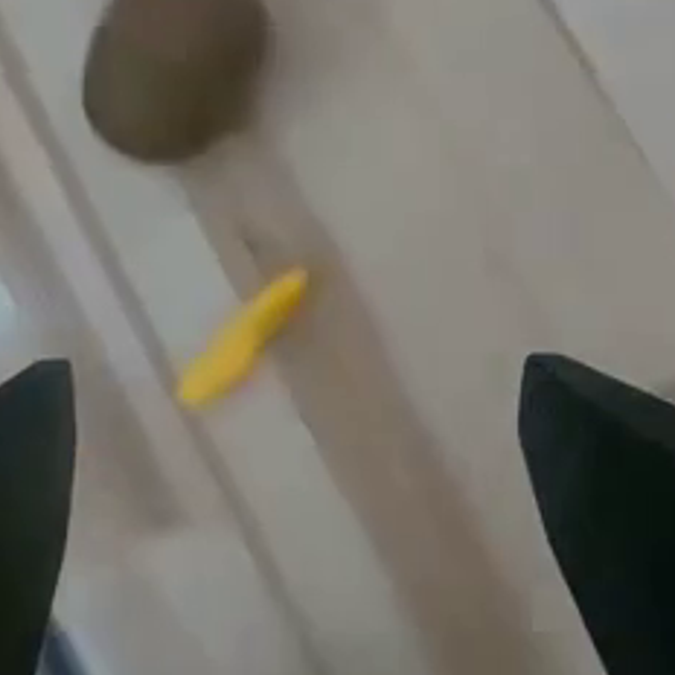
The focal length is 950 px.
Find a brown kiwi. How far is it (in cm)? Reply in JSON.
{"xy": [184, 30], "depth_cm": 27.2}
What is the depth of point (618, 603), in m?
0.086
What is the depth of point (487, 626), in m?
0.307
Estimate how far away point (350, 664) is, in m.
0.330
